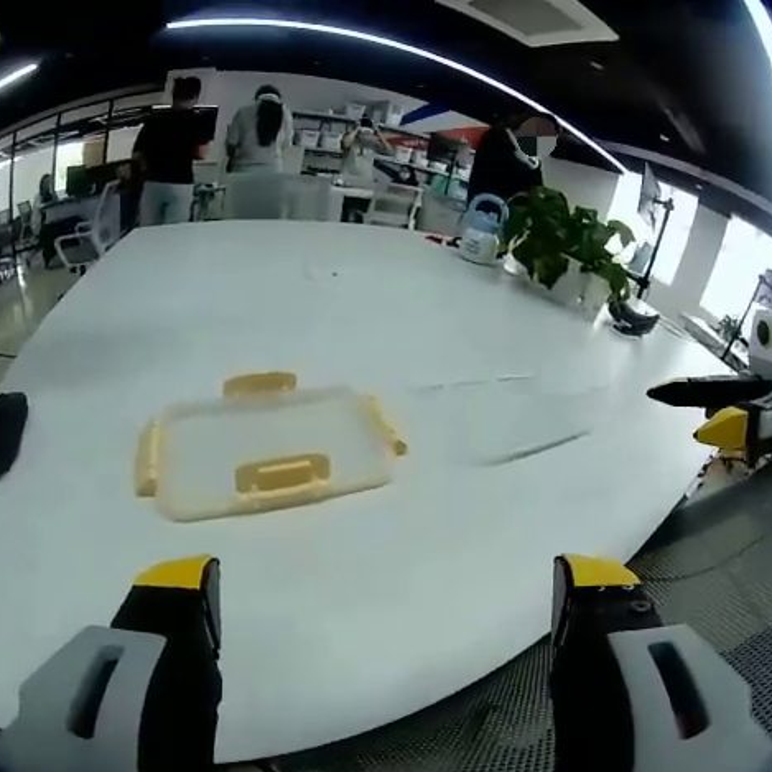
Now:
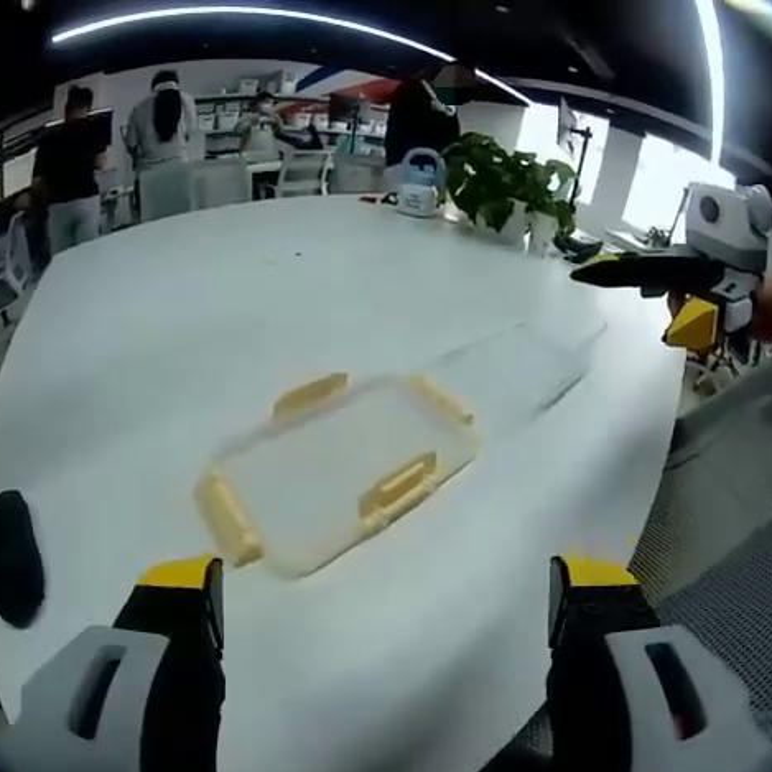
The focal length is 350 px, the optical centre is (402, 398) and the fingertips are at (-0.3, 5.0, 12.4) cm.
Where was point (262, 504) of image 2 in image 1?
[179, 458]
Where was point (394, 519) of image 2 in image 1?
[273, 507]
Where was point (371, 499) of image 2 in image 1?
[248, 477]
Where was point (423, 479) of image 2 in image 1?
[312, 480]
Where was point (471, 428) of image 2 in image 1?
[399, 456]
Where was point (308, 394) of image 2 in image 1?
[255, 384]
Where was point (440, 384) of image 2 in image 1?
[386, 408]
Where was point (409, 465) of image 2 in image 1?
[293, 458]
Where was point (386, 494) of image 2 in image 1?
[261, 476]
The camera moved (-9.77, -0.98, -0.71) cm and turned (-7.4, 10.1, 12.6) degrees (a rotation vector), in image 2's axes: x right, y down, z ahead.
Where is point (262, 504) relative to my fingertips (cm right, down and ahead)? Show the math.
Same point in image 1: (179, 458)
Lens distortion: too large to triangulate
Depth ≈ 19.9 cm
Right of the camera ≈ -8.8 cm
Down from the camera ≈ 6.6 cm
From the fingertips = (right, down, depth) − fingertips = (-8.8, 6.6, 19.9) − (-0.3, 5.0, 12.4) = (-8.5, 1.6, 7.5) cm
Between the fingers? no
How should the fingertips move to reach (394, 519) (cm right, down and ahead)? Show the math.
Same point in image 1: (273, 507)
Lens distortion: small
With the camera's turn undone = (273, 507) rotated by (7.4, -10.1, -12.6) degrees = (228, 499)
Parallax in x = 228 − 394 = -166 px
Pixels from centre = 228 − 402 = -174 px
Depth = (focal length × move right − pixels from centre × move ahead) ÷ parallax = (350 × (-9.77) − (-174) × (-0.71)) ÷ (-166) = (-3419.5 − 123.54) ÷ (-166) = -3543.04 ÷ (-166) = 21.3 cm
Right of the camera ≈ -0.6 cm
Down from the camera ≈ 7.7 cm
From the fingertips = (right, down, depth) − fingertips = (-0.6, 7.7, 21.3) − (-0.3, 5.0, 12.4) = (-0.3, 2.7, 8.9) cm
Between the fingers? no
